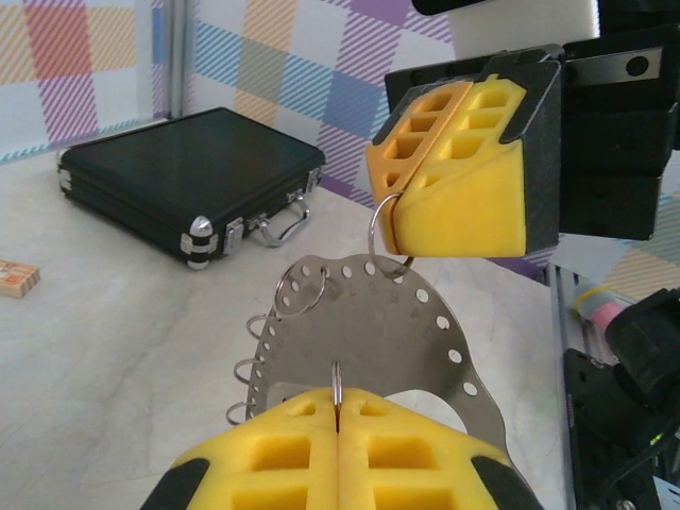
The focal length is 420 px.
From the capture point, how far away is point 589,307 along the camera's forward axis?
21.86 inches

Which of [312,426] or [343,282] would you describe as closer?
[312,426]

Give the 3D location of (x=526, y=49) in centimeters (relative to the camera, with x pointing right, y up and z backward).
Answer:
(6.8, 7.3, -14.6)

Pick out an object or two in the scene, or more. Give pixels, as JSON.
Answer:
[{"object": "keyring", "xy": [337, 381]}]

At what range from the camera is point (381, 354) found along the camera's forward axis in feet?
0.399

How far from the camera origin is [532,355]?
485mm

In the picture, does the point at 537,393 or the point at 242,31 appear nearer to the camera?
the point at 537,393

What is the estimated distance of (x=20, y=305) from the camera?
36.2 centimetres

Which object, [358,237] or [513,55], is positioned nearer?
[513,55]

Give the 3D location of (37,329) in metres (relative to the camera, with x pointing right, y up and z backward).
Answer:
(-0.249, -0.062, -0.347)

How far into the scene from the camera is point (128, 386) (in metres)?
0.328

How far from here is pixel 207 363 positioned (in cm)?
36.4

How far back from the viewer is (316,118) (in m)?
0.727

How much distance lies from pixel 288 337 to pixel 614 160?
127mm

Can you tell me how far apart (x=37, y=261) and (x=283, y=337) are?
38.6 centimetres

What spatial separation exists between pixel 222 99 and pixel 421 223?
76.1cm

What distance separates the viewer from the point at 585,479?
1.167ft

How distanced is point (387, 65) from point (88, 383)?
58.0 centimetres
